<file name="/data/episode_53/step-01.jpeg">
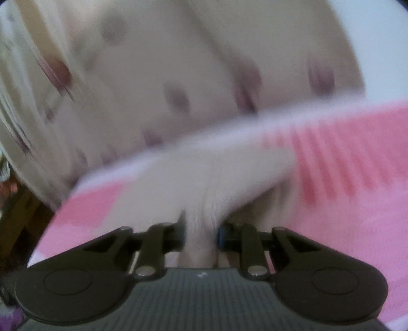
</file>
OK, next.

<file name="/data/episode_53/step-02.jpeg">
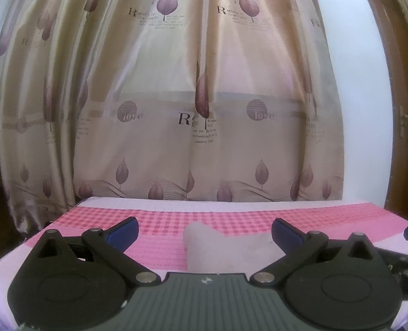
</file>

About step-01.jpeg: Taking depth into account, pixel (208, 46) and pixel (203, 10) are 8 cm apart.
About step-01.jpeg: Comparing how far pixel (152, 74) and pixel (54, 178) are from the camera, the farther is pixel (54, 178).
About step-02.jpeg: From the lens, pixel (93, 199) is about 67 cm away.
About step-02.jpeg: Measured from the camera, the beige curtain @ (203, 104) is 61 cm away.
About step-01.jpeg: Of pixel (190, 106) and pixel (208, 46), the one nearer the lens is pixel (208, 46).
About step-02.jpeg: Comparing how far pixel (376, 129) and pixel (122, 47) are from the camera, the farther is pixel (376, 129).
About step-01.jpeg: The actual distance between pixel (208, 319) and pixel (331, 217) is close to 17 cm.
